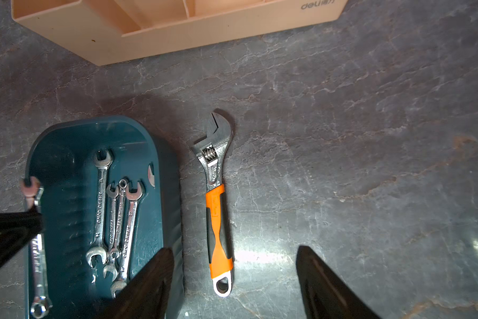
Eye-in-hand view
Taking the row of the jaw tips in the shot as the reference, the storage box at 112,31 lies above it.
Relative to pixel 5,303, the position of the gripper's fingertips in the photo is higher.
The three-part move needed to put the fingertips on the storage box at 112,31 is 136 millimetres left, 116 millimetres up and 173 millimetres forward.
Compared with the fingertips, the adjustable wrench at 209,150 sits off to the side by 29 millimetres left.
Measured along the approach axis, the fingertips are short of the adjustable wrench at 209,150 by 137 millimetres.
